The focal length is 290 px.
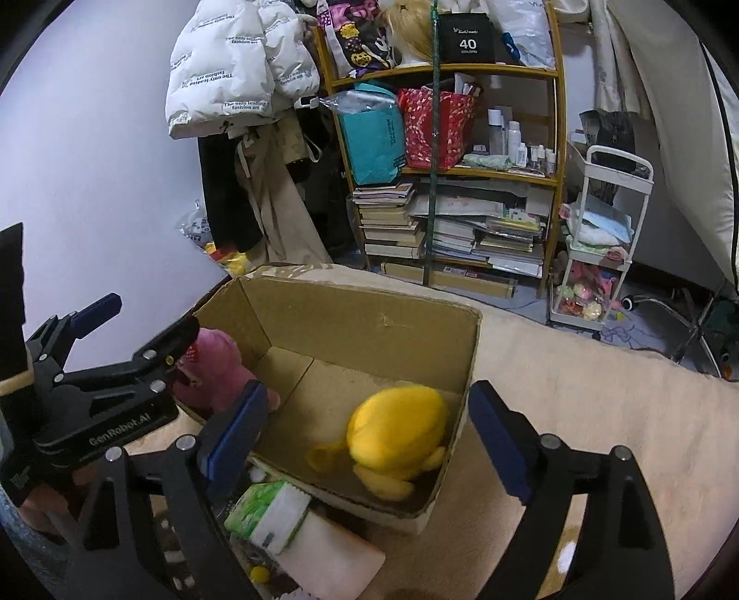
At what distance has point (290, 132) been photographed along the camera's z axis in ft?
2.704

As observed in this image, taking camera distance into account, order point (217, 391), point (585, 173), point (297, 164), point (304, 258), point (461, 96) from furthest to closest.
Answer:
point (304, 258) > point (297, 164) > point (461, 96) > point (585, 173) > point (217, 391)

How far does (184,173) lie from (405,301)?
1.140 metres

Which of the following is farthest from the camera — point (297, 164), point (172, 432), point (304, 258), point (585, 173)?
point (304, 258)

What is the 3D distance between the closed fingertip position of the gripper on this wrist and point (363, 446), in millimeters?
81

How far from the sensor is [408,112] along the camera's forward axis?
2.246 feet

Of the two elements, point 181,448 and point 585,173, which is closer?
point 181,448

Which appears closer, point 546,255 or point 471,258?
point 546,255

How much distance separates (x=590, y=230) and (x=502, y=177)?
0.296 meters

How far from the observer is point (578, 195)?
2.123ft

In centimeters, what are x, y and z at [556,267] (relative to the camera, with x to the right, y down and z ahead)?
(68.2, -14.2, 86.2)

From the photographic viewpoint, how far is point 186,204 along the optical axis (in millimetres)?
929

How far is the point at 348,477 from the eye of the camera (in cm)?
21.6

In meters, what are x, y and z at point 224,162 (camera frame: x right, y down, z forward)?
(-0.475, -0.476, 0.771)

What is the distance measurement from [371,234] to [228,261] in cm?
57.7

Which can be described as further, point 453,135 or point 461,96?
point 453,135

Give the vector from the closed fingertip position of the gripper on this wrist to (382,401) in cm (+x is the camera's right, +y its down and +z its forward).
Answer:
(1.0, 3.7, 8.4)

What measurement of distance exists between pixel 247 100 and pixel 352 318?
0.654m

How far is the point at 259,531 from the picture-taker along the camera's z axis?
0.127 metres

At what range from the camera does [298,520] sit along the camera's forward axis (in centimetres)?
14.9

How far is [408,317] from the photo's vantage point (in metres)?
0.221

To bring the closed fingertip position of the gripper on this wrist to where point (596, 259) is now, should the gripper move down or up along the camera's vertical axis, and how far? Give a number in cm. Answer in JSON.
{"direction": "up", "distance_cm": 16.0}

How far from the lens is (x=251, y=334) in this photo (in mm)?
312

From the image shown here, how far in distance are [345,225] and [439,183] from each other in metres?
0.413

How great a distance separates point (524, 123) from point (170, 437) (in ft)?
3.931

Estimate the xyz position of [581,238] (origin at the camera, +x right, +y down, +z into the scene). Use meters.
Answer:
(0.547, -0.174, 0.567)

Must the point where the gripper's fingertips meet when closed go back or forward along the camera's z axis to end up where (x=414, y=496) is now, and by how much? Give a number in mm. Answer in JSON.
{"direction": "forward", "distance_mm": 60}
